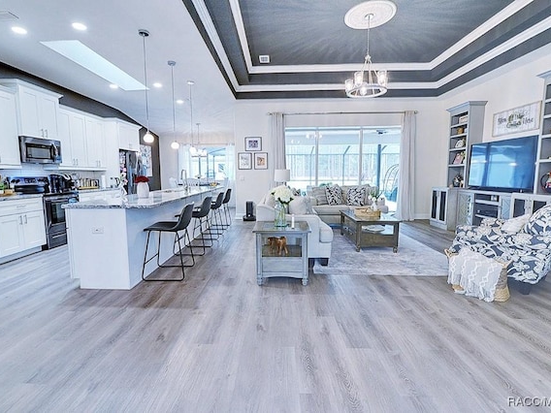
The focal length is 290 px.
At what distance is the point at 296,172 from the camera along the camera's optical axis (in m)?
7.84

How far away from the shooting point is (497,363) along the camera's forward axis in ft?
6.33

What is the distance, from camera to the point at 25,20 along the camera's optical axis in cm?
329

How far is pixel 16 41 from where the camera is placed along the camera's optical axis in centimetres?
378

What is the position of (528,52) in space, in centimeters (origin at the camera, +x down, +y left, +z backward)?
(-238, -390, -456)

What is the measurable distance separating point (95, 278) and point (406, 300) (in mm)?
3276

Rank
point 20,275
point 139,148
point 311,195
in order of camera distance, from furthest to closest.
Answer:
point 139,148, point 311,195, point 20,275

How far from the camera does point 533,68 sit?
16.0 ft

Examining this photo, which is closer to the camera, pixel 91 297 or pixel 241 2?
pixel 91 297

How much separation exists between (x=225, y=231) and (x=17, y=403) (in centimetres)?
461

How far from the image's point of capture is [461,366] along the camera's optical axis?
189 cm

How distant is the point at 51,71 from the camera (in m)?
4.93

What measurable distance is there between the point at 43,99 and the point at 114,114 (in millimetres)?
3054

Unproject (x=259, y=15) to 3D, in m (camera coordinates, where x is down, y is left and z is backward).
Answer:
(-2.83, 0.24, -4.25)

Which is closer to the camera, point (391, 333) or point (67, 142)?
point (391, 333)

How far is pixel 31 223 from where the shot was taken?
429 cm

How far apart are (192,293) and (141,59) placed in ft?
12.3

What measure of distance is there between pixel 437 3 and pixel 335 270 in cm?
392

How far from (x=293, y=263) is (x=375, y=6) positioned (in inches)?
136

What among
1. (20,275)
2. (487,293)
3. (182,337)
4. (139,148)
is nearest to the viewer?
(182,337)

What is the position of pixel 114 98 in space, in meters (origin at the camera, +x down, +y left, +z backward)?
(-2.59, 3.86, -6.79)

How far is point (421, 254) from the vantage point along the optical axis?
14.3 feet

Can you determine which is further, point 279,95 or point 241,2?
point 279,95
